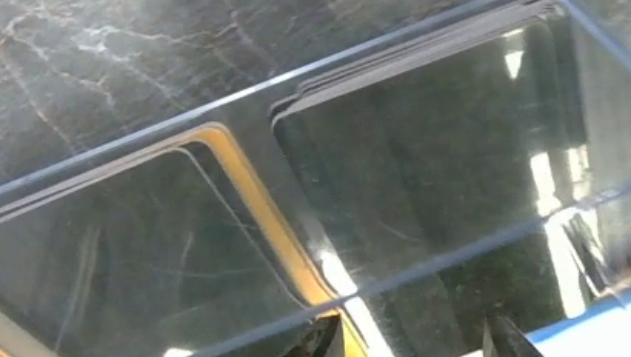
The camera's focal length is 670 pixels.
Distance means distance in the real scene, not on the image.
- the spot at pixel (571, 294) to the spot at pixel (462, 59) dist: 8 cm
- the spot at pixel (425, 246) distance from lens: 16 cm
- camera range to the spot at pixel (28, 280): 15 cm
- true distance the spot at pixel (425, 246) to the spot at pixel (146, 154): 7 cm
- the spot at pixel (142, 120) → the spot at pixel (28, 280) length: 5 cm
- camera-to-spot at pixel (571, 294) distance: 18 cm
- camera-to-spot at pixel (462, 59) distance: 13 cm
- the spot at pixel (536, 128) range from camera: 14 cm
